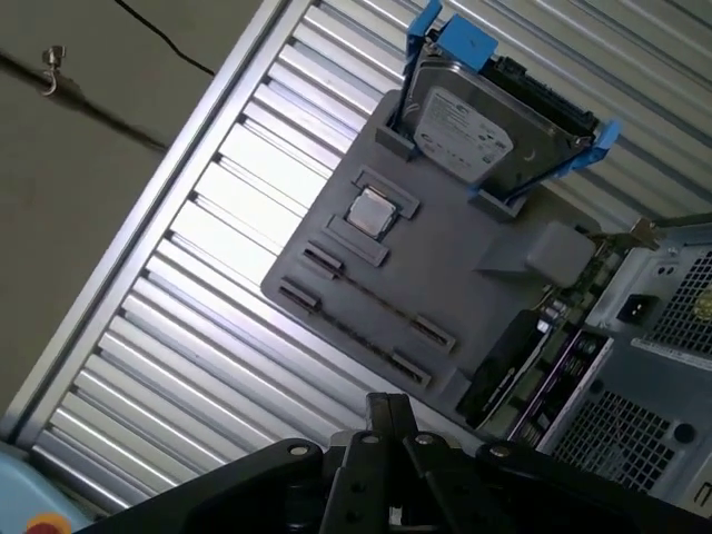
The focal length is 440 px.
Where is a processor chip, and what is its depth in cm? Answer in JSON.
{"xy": [372, 211], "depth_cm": 36.0}
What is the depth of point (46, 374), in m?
0.380
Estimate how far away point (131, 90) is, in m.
1.110
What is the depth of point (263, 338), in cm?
37.8
